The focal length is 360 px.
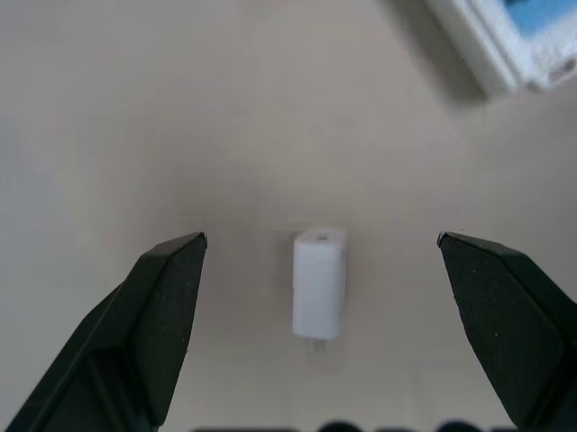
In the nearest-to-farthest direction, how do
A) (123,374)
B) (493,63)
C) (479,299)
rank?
(123,374) → (479,299) → (493,63)

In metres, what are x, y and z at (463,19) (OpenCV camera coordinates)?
(0.073, -0.082, 0.146)

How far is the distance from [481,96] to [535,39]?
34 mm

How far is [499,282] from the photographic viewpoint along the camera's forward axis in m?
0.076

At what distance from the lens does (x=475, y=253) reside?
87 millimetres

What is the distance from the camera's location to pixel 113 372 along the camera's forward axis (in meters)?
0.060

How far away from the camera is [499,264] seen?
77 millimetres

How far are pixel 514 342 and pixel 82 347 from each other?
0.082 metres

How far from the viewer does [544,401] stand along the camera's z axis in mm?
63

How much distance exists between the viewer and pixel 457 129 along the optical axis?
0.569ft

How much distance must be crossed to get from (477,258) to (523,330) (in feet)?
0.069

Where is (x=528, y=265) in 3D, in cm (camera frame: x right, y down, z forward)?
(5.1, 1.1, 7.5)

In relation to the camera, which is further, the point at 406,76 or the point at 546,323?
the point at 406,76

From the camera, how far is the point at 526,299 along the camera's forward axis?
0.068 metres

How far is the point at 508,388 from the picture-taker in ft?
0.242

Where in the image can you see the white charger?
[317, 282]

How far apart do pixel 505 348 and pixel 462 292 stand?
0.021m
